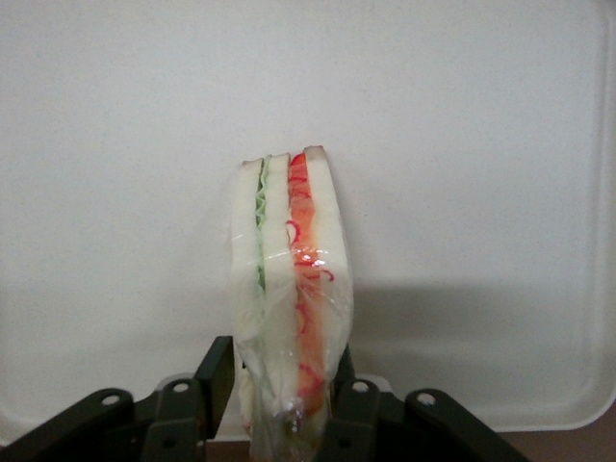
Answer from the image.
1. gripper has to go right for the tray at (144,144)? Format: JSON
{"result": false}
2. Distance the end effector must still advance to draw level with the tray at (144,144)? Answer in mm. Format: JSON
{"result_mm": 61}
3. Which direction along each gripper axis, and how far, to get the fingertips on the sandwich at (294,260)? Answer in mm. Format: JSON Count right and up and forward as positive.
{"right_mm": 6, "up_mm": 47, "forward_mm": -18}
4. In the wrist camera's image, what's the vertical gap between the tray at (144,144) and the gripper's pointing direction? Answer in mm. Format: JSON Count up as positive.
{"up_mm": 95}
